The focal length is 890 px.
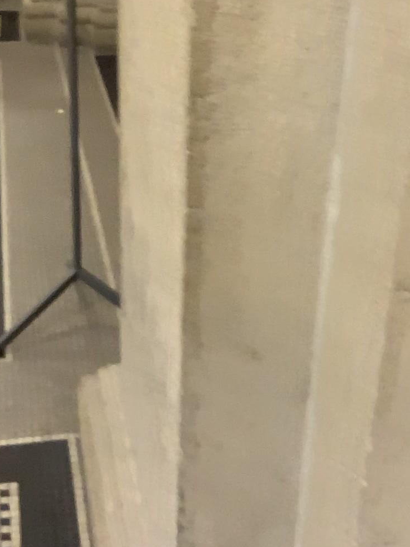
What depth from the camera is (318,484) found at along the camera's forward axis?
1.24 metres

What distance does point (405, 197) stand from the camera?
2.98ft

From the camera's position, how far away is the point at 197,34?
966 millimetres

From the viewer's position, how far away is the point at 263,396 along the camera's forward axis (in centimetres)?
123

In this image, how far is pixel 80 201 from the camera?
2317 mm

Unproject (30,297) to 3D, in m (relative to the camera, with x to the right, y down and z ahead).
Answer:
(-0.52, 0.07, 2.64)

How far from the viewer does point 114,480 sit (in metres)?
1.71

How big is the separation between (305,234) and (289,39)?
0.25 m

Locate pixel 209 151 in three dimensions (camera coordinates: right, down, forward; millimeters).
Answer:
(6, -141, 1027)

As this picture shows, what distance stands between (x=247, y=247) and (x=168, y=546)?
1.70 ft

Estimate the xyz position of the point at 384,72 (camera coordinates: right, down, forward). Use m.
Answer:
(0.18, -0.20, 0.91)

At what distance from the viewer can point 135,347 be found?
5.55ft

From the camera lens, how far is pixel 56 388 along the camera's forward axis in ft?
7.57

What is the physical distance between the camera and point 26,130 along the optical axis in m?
3.76
